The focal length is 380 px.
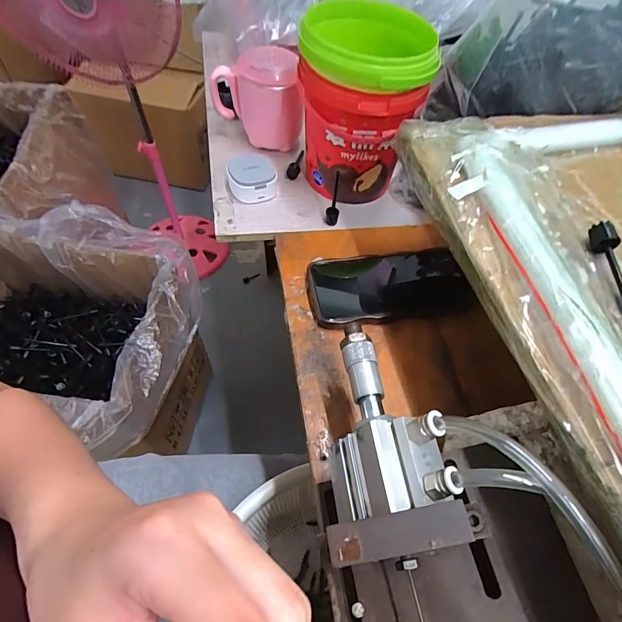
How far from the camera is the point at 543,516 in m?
0.222

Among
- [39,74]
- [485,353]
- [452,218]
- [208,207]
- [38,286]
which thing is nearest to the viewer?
[452,218]

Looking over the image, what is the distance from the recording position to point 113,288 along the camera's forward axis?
33.17 inches

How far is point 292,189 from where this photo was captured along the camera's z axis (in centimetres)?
49.3

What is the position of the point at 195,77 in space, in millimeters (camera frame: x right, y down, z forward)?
(-376, -756, 1376)

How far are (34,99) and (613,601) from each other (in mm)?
1439

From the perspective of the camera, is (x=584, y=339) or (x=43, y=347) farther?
(x=43, y=347)

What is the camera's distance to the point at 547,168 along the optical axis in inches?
11.34

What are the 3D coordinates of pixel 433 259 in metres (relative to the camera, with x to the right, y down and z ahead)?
(0.188, -0.073, 0.574)

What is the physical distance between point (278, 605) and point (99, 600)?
2.19 inches

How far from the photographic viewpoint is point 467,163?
280mm

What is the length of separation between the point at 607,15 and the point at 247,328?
1.109m

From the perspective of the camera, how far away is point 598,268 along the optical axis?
23.4 cm

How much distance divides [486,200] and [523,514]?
0.209m

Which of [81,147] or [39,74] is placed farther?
[39,74]

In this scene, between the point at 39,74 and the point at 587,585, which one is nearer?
the point at 587,585

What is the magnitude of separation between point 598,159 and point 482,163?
0.377 feet

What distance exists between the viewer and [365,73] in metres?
0.354

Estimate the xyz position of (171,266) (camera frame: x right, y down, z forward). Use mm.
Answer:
(-260, -76, 739)

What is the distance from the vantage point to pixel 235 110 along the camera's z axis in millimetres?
522

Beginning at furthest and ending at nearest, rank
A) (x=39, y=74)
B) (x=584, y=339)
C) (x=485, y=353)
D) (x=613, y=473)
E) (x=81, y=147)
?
(x=39, y=74) → (x=81, y=147) → (x=485, y=353) → (x=584, y=339) → (x=613, y=473)

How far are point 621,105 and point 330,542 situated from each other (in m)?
0.442

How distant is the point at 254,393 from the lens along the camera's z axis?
1.308 meters
